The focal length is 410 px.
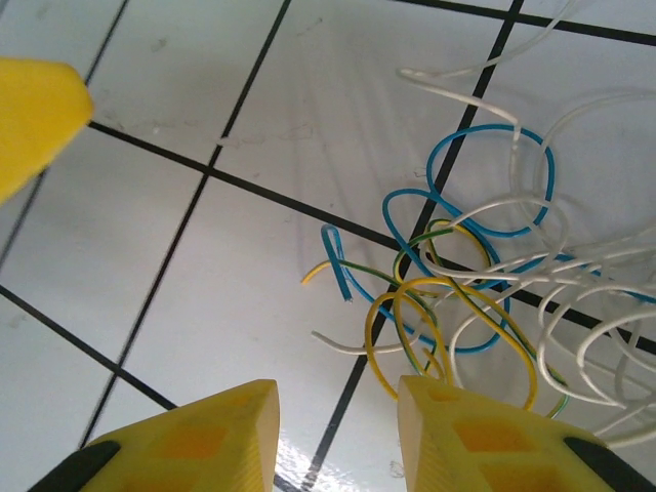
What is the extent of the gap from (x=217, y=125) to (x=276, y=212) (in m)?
0.055

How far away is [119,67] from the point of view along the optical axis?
21.6 centimetres

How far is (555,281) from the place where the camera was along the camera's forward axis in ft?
0.446

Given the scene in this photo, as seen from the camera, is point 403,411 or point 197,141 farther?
point 197,141

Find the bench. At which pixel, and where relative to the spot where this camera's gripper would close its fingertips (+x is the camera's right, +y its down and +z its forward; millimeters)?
(154,256), offset (-83, -31, 94)

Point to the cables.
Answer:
(464, 274)

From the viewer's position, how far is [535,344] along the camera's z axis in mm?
135

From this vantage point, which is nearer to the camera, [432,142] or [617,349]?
[617,349]

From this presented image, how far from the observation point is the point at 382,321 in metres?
0.151

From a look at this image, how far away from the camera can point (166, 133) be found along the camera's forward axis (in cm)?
19.8

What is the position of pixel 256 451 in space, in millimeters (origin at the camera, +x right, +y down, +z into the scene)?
(-12, 35, 70)

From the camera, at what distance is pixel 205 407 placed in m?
0.076

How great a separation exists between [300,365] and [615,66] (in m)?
0.158

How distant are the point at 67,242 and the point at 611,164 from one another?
0.792 ft

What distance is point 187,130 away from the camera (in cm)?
19.4

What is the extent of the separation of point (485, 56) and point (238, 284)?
5.31 inches

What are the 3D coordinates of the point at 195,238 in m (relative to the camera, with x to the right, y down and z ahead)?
(-0.060, -0.005, 0.182)

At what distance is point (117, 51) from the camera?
8.58 inches

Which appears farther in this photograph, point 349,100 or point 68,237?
point 68,237
